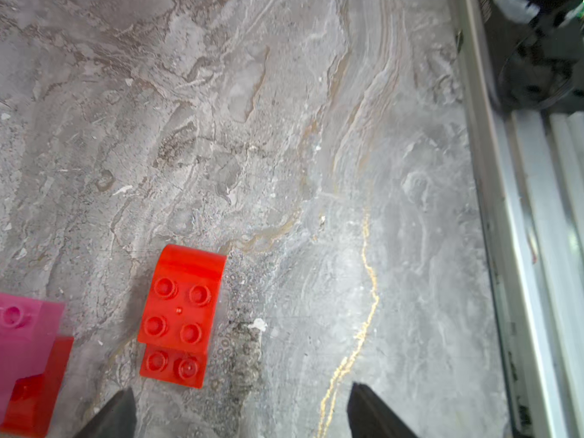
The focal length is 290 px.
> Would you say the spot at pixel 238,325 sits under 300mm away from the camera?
yes
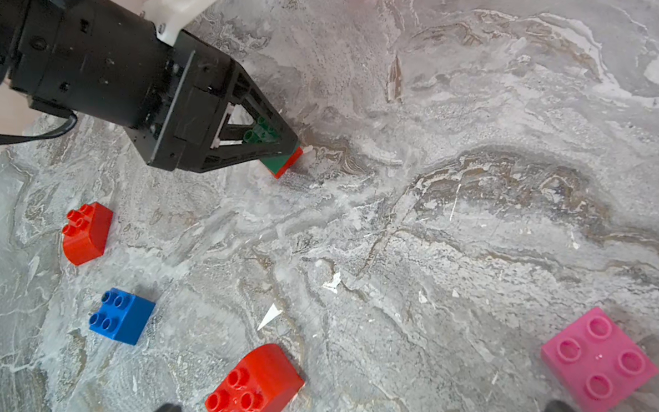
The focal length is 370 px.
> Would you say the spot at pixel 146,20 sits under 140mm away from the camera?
no
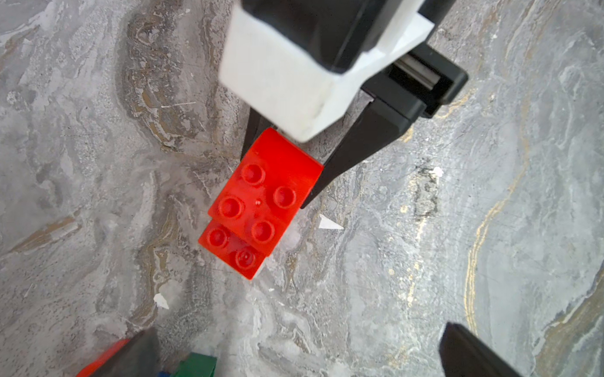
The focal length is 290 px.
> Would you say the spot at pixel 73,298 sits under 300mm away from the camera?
yes
